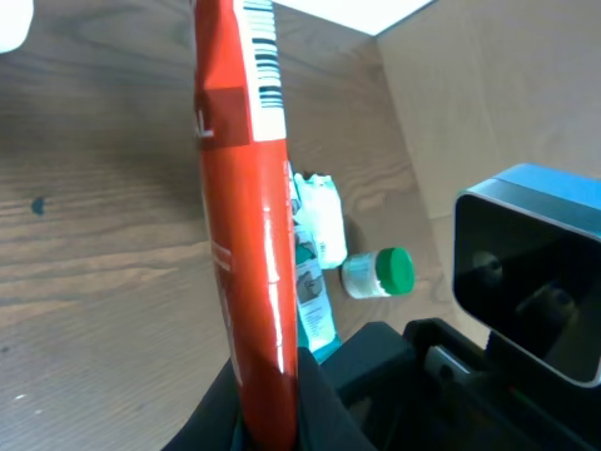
Work out how far the point at (x=160, y=158) is from the barcode seen at (x=259, y=50). In centimetres, please.
=> 38.4 centimeters
Which lies at a shorter distance from the camera: the barcode seen at (x=259, y=50) or the point at (x=94, y=87)?
=> the barcode seen at (x=259, y=50)
Work out how far the point at (x=94, y=87) is from the point at (x=92, y=103). In centimetres, please.
=> 1.8 centimeters
Tell me the distance from the viewpoint to the point at (x=507, y=75). In centimetres, please.
=> 76.9 centimeters
Guess how far the point at (x=92, y=103) is from the lens. In centimetres, please.
=> 36.3 centimeters
Say the depth of the point at (x=68, y=124). In centimetres, please.
=> 34.1 centimeters
How far does the point at (x=68, y=124) sit from the point at (x=66, y=83) (centimetres)?
=> 4.0 centimeters
